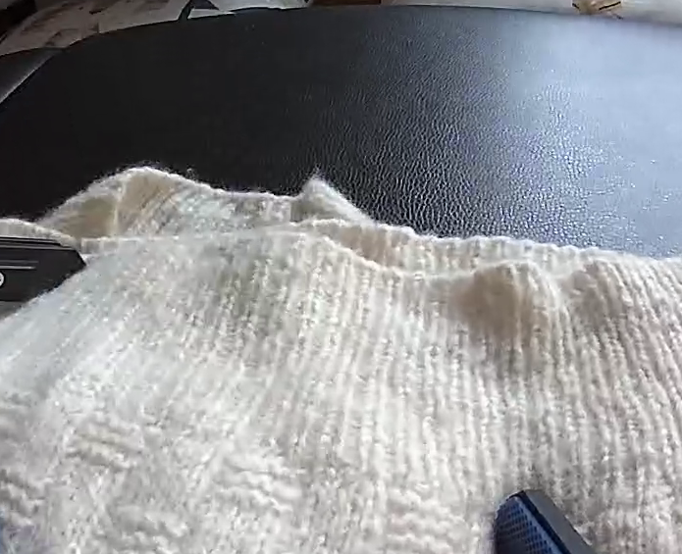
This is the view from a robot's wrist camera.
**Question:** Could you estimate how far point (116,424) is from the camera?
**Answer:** 13.0 cm

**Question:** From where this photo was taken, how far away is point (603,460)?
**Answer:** 12.1 cm

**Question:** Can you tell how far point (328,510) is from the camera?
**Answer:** 12.0 cm

